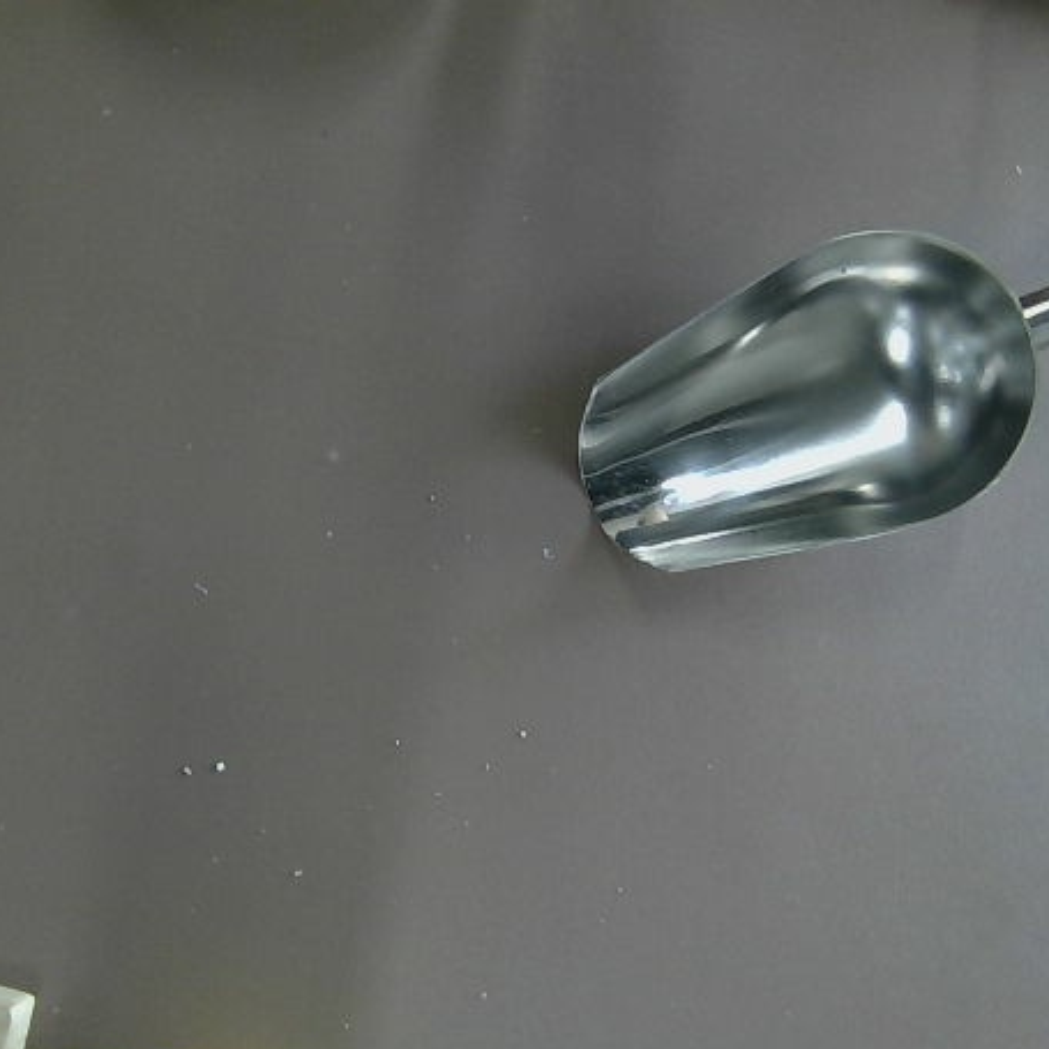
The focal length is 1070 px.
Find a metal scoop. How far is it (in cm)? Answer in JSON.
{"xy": [814, 404], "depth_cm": 34.8}
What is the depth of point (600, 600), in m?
0.37
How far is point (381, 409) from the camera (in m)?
0.37
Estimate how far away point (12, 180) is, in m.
0.38
